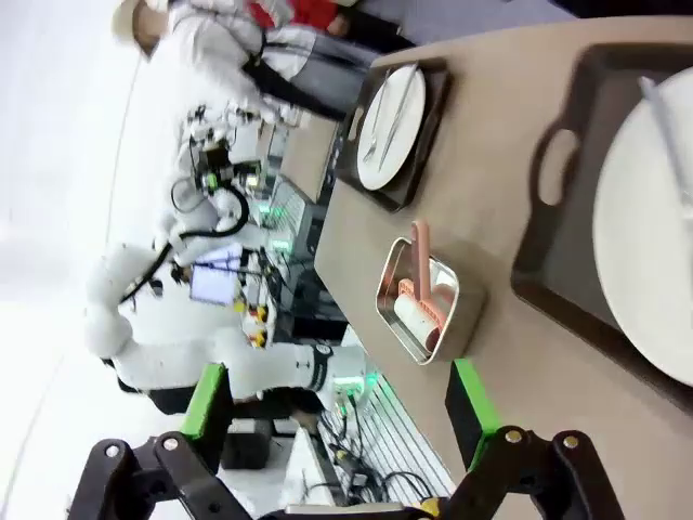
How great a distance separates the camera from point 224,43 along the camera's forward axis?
1110 mm

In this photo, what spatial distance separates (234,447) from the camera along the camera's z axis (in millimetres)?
2704

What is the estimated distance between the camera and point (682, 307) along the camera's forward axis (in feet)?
0.747

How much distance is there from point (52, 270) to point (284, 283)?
12.350 ft

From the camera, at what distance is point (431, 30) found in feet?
8.135

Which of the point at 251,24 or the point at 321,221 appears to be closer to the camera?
the point at 251,24

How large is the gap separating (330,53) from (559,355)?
1303 millimetres

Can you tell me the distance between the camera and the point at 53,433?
207.3 cm

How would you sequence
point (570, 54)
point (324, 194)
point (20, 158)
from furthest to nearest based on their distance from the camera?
point (20, 158), point (324, 194), point (570, 54)

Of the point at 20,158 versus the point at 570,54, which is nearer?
the point at 570,54

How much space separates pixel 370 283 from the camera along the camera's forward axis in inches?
30.08

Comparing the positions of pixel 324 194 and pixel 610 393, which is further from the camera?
pixel 324 194

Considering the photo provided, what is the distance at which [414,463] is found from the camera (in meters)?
0.761

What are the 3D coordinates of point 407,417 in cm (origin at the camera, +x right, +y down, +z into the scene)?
(13.0, 33.4, 81.5)

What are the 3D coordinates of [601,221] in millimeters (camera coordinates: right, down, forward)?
(233, -41, 308)

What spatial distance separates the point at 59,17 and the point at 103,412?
13.480 feet

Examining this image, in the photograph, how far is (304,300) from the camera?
215.5 cm

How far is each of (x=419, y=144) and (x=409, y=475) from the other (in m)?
0.671

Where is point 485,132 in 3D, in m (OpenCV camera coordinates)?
(0.192, -0.187, 0.506)

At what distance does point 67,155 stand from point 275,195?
2812 mm

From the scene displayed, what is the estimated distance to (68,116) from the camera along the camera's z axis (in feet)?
10.911

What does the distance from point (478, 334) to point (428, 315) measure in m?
0.070

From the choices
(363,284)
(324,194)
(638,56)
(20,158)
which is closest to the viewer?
(638,56)
